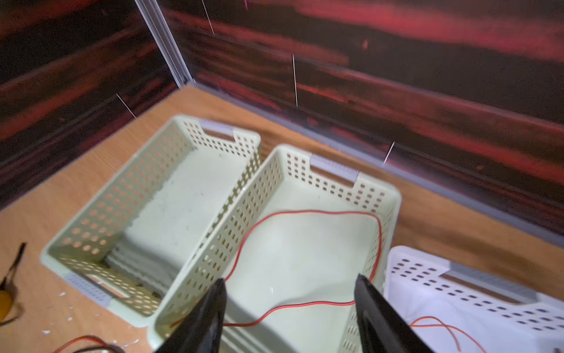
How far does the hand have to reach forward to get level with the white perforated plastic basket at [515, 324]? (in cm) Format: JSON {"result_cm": 7.3}
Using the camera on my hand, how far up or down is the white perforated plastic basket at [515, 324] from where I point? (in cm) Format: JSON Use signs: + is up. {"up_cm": -17.6}
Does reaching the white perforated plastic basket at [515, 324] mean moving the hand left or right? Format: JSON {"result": "right"}
